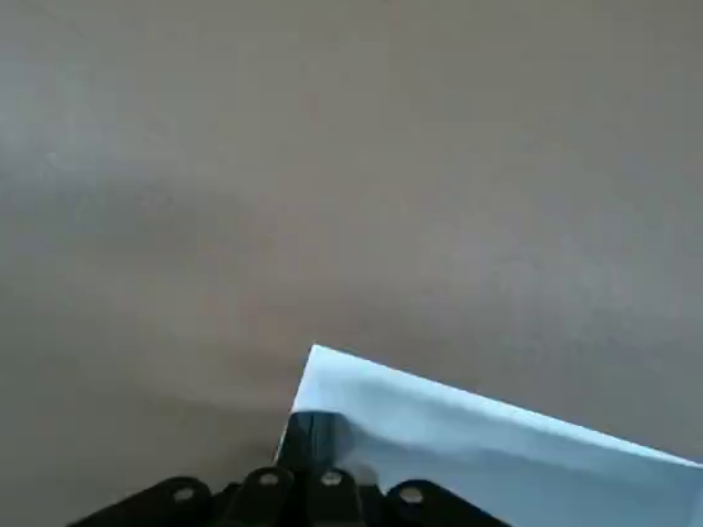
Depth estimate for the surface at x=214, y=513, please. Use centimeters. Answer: Somewhere near 10.2 centimetres.
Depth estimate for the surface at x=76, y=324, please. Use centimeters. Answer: It's 14.8 centimetres away.
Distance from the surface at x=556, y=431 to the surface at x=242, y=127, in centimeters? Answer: It comes to 14.4 centimetres.
